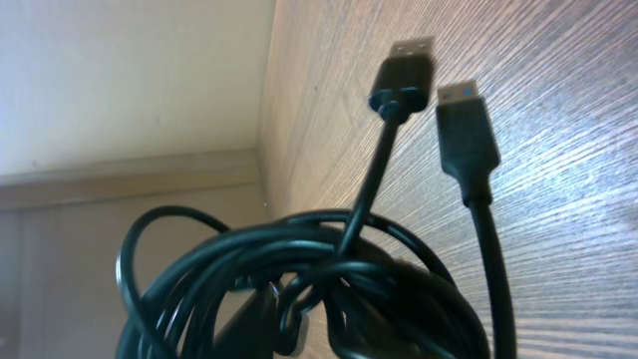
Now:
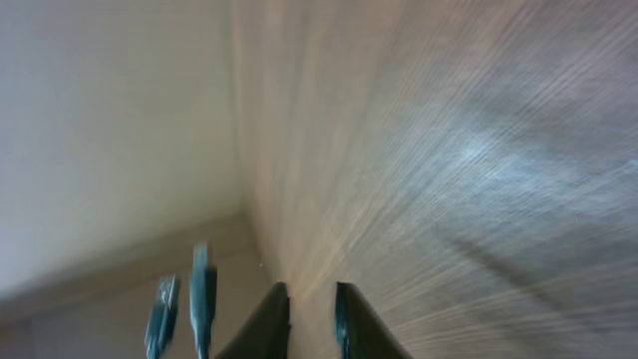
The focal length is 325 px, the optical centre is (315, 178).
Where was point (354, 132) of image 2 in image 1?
out of view
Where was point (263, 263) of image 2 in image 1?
[268, 202]
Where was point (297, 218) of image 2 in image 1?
[326, 135]
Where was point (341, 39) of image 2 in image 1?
out of view
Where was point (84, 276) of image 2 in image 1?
[82, 180]
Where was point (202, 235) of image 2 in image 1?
[210, 163]
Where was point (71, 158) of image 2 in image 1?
[82, 34]
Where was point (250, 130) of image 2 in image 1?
[286, 37]
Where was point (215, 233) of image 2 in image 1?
[223, 164]
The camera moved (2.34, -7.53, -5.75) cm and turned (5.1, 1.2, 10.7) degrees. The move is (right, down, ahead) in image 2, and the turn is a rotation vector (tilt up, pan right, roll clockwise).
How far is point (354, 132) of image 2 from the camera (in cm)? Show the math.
Match in image 1: out of view, so can't triangulate
Depth by eye ≈ 24.6 cm
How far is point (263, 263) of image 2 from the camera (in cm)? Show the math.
Match in image 1: (268, 202)
Lens distortion: small
Without the rotation = (268, 202) rotated by (-5.1, -1.2, -10.7) degrees = (269, 240)
Disparity in y = 240 − 263 = -23 px
Pixels from centre = 240 − 178 = 62 px
Depth = (focal length × move down − pixels from centre × move ahead) ÷ disparity = (325 × (-7.53) − 62 × (-5.75)) ÷ (-23) = (-2447.25 − (-356.5)) ÷ (-23) = -2090.75 ÷ (-23) = 90.9 cm
